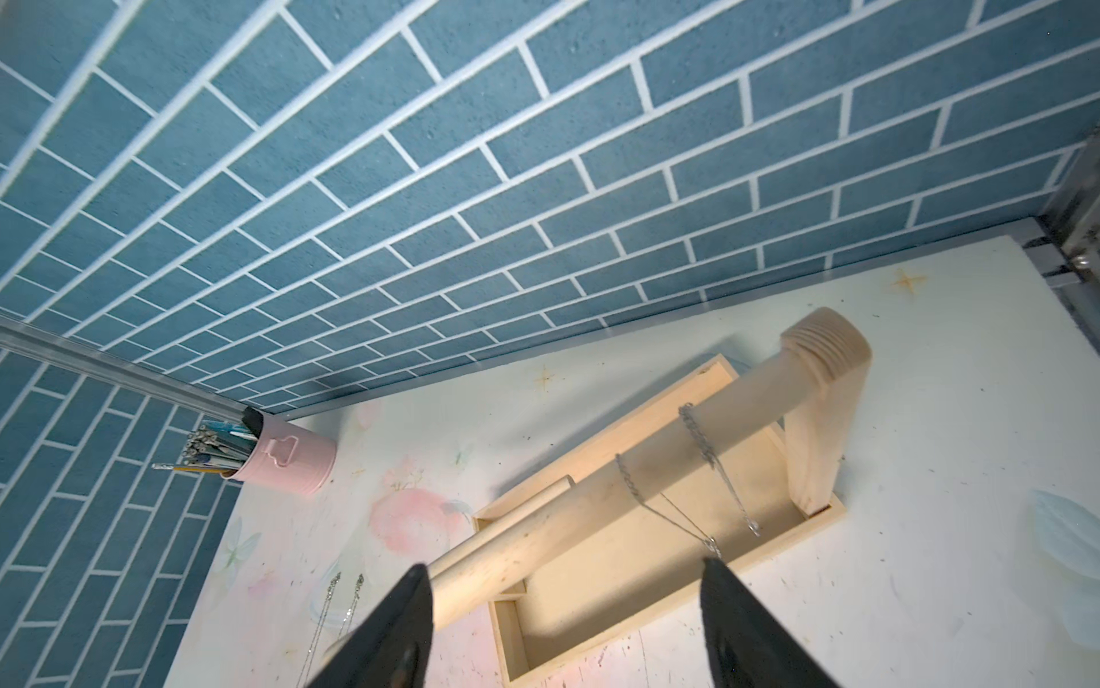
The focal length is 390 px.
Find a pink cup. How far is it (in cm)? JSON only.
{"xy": [292, 460], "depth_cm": 57.6}
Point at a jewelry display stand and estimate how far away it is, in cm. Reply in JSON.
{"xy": [559, 528], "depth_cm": 15.2}
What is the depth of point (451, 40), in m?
0.26
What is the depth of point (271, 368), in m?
0.65
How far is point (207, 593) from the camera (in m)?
0.63
